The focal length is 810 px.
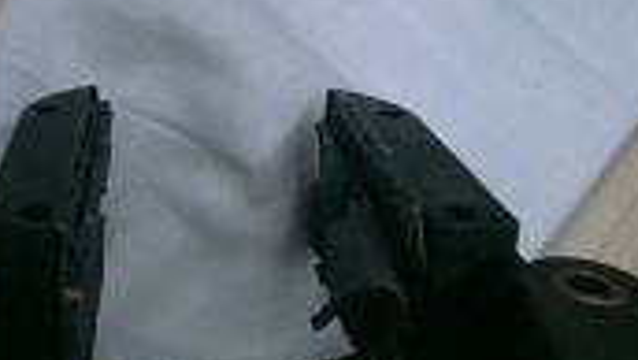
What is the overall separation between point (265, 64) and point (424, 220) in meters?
0.041

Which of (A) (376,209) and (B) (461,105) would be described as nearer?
(A) (376,209)

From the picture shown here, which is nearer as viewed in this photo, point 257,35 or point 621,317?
point 621,317

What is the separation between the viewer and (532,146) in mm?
128

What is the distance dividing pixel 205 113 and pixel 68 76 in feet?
0.062

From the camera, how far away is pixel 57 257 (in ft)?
0.225

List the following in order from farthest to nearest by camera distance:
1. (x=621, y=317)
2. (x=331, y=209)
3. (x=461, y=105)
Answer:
(x=461, y=105), (x=331, y=209), (x=621, y=317)

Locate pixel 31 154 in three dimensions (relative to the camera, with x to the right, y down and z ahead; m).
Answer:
(-0.029, -0.003, 0.079)

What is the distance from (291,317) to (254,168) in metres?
0.019

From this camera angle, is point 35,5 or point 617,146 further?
point 617,146

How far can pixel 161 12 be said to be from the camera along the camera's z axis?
10.7 cm

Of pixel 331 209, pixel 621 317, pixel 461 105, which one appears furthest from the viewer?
pixel 461 105

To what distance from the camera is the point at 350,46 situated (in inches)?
4.85

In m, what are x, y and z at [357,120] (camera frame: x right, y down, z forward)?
(0.004, -0.007, 0.096)

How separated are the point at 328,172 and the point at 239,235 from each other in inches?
0.53

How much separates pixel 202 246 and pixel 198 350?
0.013 m

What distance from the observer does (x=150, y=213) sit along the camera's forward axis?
0.099 meters

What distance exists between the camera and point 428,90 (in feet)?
0.413

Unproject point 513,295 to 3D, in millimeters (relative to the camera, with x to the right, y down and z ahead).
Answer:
(16, 10, 76)

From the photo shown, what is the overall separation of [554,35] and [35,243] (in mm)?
101

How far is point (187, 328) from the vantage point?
95 mm

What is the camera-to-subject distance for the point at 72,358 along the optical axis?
2.80 inches

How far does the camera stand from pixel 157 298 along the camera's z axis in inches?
3.76
